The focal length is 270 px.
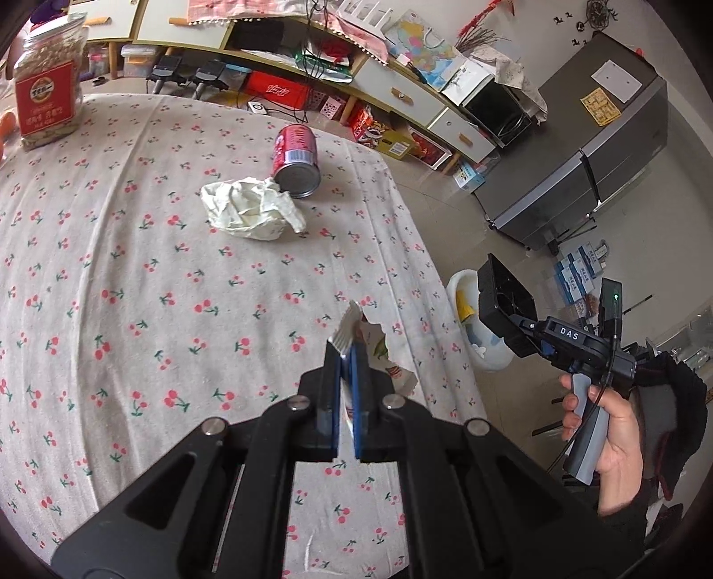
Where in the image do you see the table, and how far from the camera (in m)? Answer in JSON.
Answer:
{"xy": [111, 267], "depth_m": 0.154}

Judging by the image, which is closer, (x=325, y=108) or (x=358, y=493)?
(x=358, y=493)

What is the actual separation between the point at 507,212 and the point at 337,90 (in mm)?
1204

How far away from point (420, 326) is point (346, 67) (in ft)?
3.605

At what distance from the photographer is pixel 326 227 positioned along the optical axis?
11.69 inches

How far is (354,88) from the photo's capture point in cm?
95.4

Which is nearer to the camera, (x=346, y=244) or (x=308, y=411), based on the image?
(x=308, y=411)

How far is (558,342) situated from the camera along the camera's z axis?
0.208m

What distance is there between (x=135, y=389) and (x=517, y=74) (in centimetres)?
155.2

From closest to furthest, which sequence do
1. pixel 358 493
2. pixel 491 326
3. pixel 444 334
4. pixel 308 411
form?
pixel 308 411 → pixel 358 493 → pixel 491 326 → pixel 444 334

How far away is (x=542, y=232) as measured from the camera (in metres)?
1.663

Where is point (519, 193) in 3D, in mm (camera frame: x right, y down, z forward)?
(1061, -528, 1360)

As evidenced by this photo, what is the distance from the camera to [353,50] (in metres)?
0.852

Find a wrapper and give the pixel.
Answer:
(383, 356)

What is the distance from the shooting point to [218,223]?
0.212 metres

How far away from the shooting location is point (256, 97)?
0.915m

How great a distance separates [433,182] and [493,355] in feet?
3.824

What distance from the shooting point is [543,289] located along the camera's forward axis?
5.687ft

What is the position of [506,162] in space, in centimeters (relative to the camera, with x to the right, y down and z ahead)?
(103.3, -75.6, 142.2)
